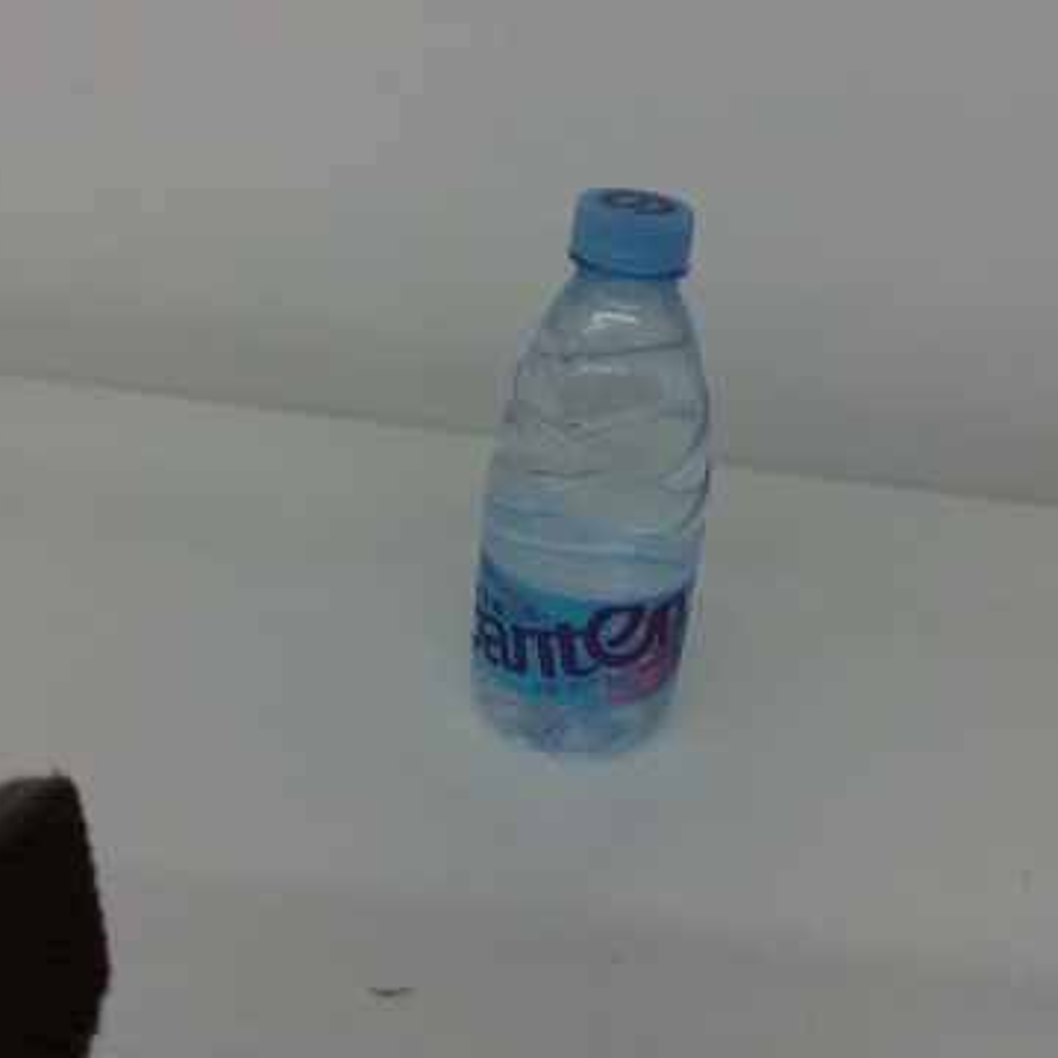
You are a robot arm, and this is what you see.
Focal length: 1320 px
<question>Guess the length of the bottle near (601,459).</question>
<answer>0.160m, roughly.</answer>
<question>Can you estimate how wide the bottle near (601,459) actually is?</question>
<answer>Around 0.059m across.</answer>
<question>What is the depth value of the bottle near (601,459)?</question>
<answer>The bottle near (601,459) sits about 0.344m away.</answer>
